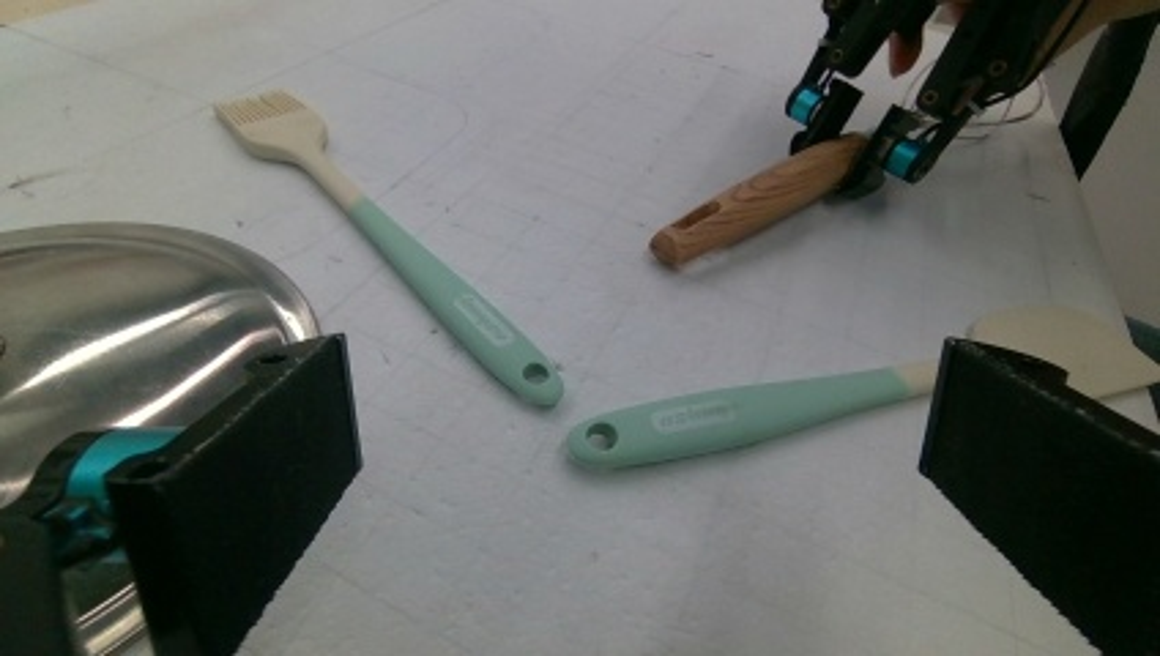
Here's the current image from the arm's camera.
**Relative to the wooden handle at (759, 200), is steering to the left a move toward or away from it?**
away from

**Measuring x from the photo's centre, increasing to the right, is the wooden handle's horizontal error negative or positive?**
positive

